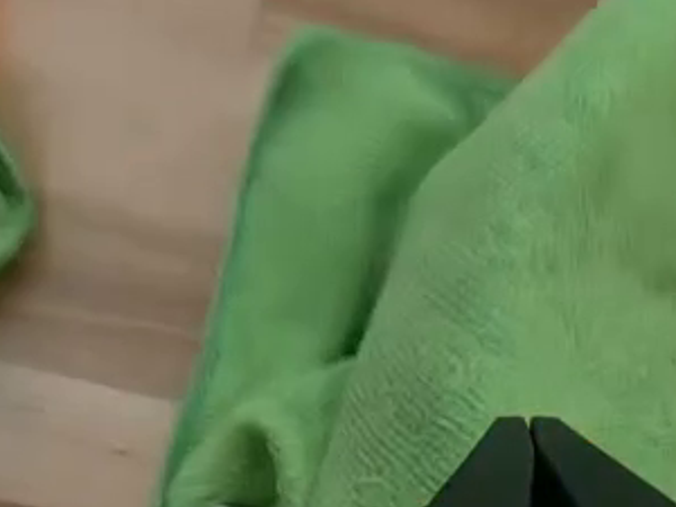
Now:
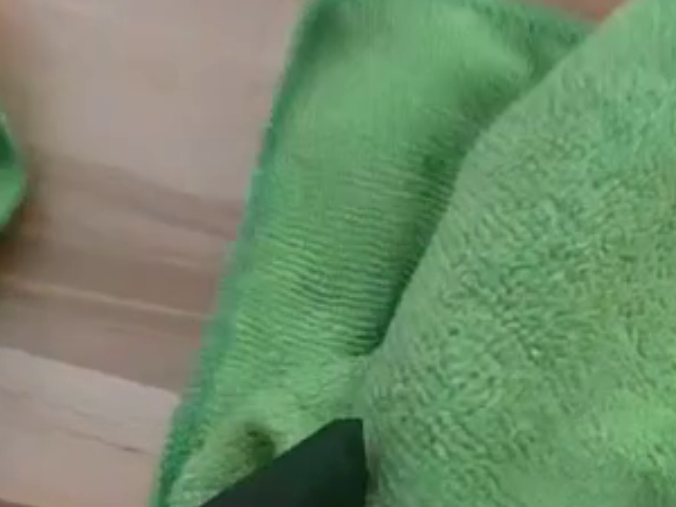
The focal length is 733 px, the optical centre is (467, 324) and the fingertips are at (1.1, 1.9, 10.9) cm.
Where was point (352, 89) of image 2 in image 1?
[317, 135]
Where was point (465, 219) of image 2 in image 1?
[419, 243]
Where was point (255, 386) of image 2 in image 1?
[245, 391]
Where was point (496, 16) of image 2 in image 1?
[437, 75]
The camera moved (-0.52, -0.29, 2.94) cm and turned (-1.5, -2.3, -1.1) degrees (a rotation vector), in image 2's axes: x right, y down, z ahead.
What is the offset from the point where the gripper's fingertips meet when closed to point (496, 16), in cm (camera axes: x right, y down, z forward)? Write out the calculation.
Same point in image 1: (437, 75)
Lens distortion: small
With the camera's turn undone = (437, 75) rotated by (1.5, 2.3, 1.1) degrees = (471, 53)
Shift in y = 53 − 16 = 37 px
Pixels from centre = 53 − 324 = -271 px
Depth = (focal length × move down − pixels from centre × move ahead) / shift = (733 × (-0.29) − (-271) × 2.94) / 37 = (-212.57 − (-796.74)) / 37 = 584.17 / 37 = 15.8 cm
Right of the camera = (x − centre x) × depth / focal length = (496 − 467) × 15.8 / 733 = 0.6 cm
Down from the camera = (y − centre y) × depth / focal length = (16 − 324) × 15.8 / 733 = -6.6 cm
Offset = (right, down, depth) − fingertips = (0.6, -6.6, 15.8) − (1.1, 1.9, 10.9) = (-0.5, -8.5, 4.9) cm
Would the fingertips close on that exact spot? no
